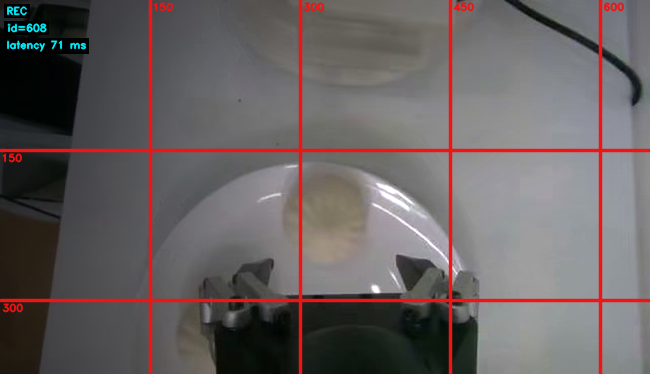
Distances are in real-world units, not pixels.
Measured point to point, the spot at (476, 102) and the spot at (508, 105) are four centimetres apart.
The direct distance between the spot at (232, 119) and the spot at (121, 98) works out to eleven centimetres.
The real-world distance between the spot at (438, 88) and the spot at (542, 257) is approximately twenty-one centimetres.
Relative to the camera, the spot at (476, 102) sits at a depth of thirty-seven centimetres.
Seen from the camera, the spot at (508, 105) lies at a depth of thirty-seven centimetres.
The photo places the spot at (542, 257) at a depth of thirty-five centimetres.
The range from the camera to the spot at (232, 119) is thirty-four centimetres.
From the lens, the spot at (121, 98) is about thirty-four centimetres away.
